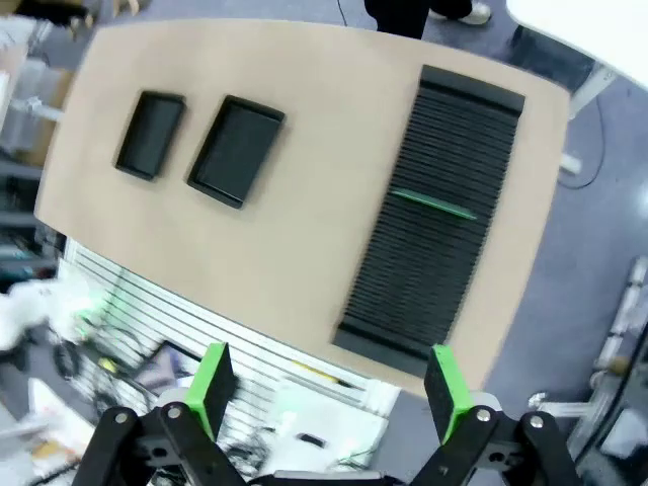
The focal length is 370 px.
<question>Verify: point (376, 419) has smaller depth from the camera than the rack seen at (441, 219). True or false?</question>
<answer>False</answer>
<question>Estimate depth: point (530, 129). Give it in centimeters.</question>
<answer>About 52.6 cm</answer>
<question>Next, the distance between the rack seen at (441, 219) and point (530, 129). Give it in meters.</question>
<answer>About 0.231 m</answer>
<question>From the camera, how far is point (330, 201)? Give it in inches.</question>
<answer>About 24.3 in</answer>
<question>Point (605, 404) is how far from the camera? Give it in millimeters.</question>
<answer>About 1080 mm</answer>
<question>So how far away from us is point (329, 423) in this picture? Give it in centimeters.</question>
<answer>About 73.7 cm</answer>
